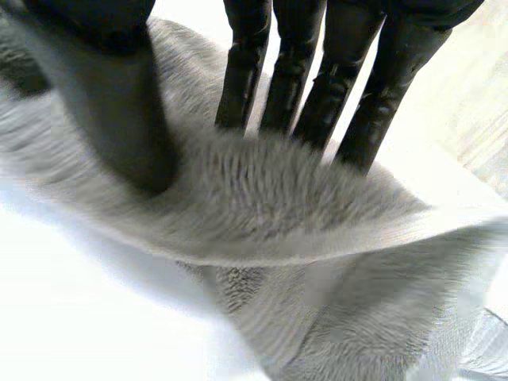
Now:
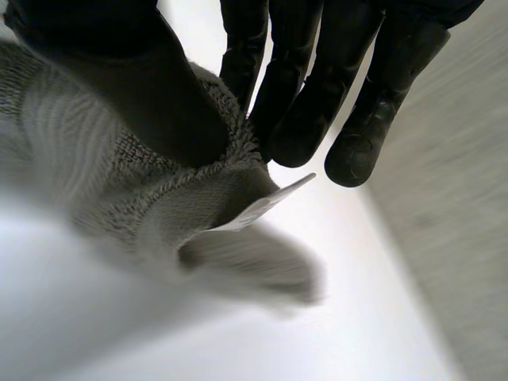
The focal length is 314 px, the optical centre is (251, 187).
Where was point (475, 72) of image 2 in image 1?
out of view
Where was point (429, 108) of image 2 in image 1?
out of view
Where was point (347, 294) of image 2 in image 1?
out of view
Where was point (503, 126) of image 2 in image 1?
out of view
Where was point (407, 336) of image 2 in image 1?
out of view
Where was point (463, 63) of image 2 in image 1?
out of view
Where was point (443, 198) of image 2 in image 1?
out of view
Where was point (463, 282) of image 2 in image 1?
out of view
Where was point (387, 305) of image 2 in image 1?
out of view
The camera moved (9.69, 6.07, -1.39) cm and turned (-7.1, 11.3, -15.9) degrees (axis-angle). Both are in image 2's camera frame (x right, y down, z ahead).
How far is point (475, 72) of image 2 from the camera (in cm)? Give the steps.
In image 1: out of view, so can't triangulate
Estimated depth ≈ 51.6 cm
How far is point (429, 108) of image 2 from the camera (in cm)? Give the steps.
In image 1: out of view, so can't triangulate
Estimated depth ≈ 55.9 cm
